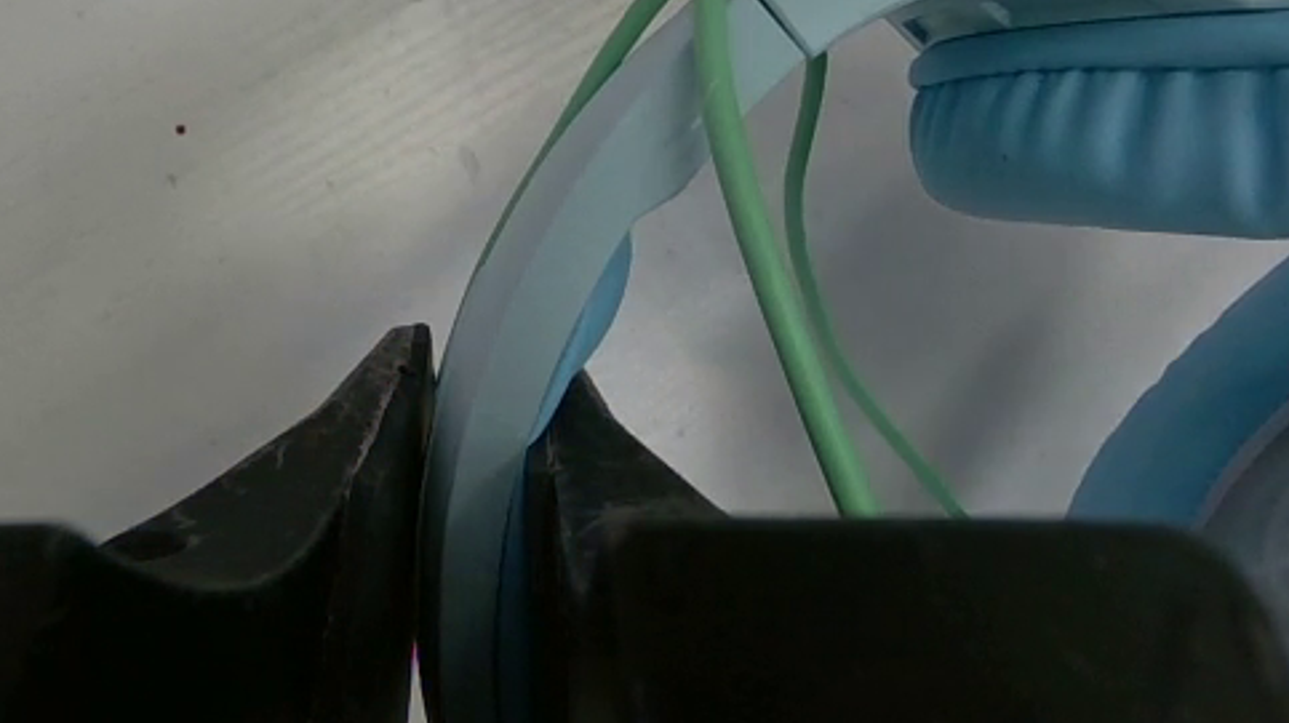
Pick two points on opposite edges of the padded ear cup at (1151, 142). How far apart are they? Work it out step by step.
True span ≈ 2.2 cm
Endpoints: (1151, 20), (1151, 228)
Apparent span = 228 - 20 = 208 px
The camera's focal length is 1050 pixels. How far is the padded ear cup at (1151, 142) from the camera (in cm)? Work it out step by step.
Distance = focal length * true span / apparent span = 1050 * 2.2 / 208 = 11.1 cm
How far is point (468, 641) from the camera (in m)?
0.111
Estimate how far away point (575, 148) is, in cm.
10.6
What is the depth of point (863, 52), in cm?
26.5
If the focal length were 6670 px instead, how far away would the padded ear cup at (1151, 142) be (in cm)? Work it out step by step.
Distance = focal length * true span / apparent span = 6670 * 2.2 / 208 = 70.5 cm
